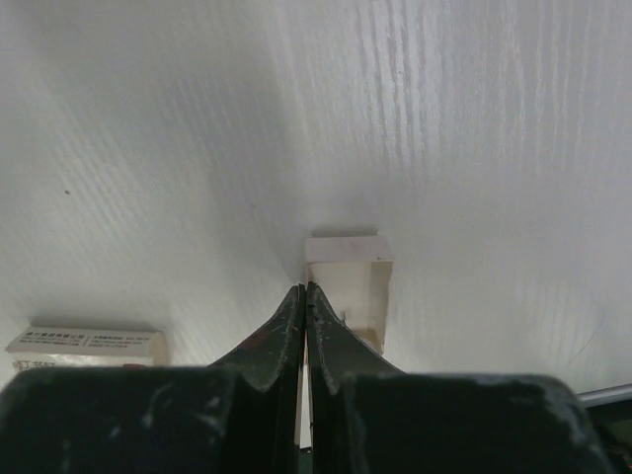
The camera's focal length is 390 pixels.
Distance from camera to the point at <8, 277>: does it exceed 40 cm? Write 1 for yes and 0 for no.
0
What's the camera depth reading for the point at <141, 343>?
approximately 15.4 cm
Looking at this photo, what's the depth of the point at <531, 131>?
approximately 12.7 cm
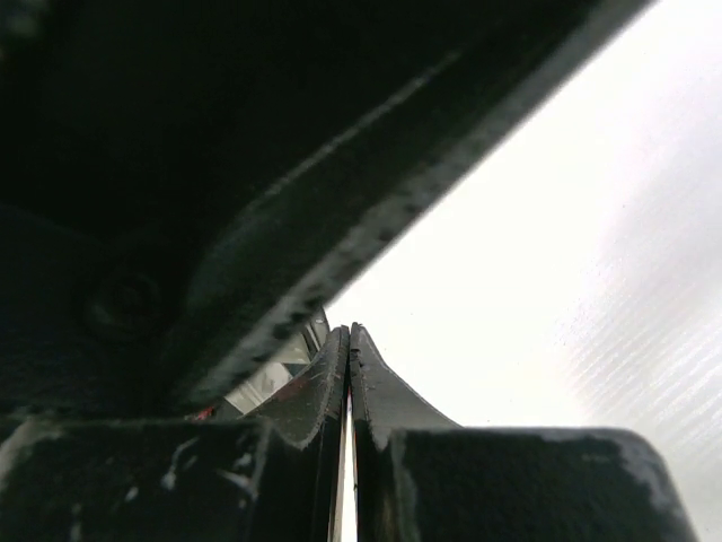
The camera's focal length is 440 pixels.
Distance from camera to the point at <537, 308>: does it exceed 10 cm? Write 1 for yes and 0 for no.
1
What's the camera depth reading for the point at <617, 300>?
approximately 20.6 cm
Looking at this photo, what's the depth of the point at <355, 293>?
approximately 32.8 cm
